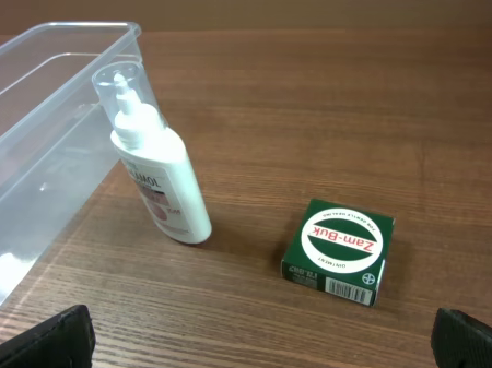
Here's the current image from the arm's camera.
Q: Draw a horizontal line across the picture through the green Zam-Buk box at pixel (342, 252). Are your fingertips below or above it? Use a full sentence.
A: In the picture, the fingertips are below the green Zam-Buk box at pixel (342, 252).
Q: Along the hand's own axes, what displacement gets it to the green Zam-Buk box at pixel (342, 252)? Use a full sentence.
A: The fingertips will meet the green Zam-Buk box at pixel (342, 252) after a gripper-frame move of 4.7 cm to the right, 6.5 cm down and 13.2 cm forward.
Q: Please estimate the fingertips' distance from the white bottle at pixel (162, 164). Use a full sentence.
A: The distance from the fingertips to the white bottle at pixel (162, 164) is 15.3 cm.
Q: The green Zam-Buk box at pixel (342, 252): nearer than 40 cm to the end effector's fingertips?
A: yes
